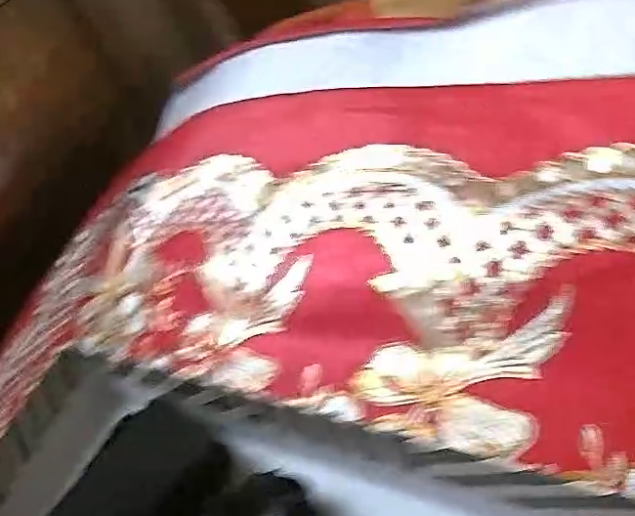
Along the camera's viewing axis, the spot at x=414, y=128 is 25 centimeters out.
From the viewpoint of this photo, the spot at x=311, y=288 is 24 centimeters away.
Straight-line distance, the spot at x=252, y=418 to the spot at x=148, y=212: 19 centimeters.
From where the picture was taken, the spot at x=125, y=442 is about 20 centimeters away.
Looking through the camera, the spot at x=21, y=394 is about 33 centimeters away.
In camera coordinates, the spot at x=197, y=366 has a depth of 26 centimeters.
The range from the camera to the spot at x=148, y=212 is 35 centimeters.
